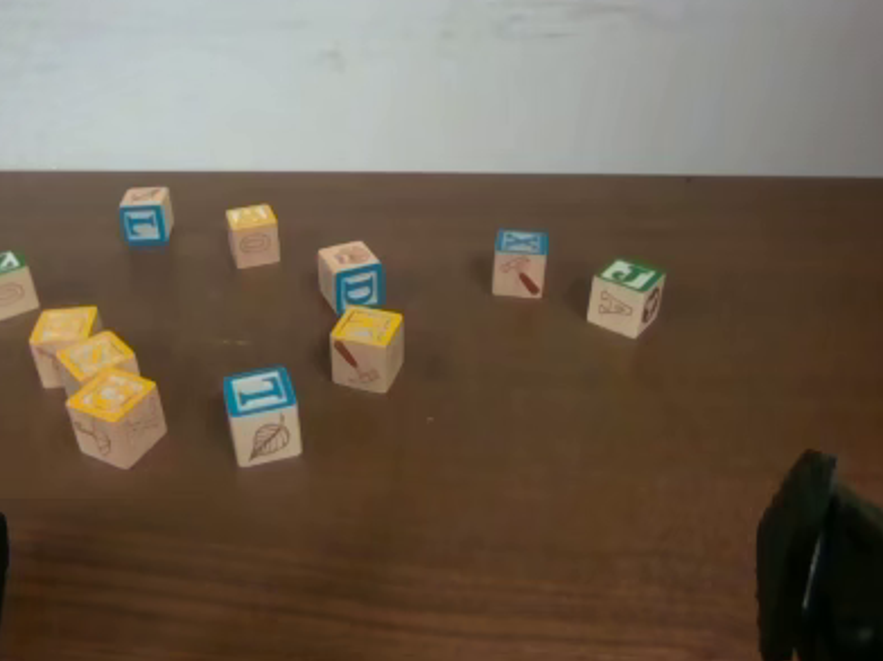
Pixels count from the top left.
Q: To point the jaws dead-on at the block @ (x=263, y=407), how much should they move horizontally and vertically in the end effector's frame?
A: 37 millimetres left; 123 millimetres down
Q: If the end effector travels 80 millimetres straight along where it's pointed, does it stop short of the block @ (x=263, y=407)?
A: Yes
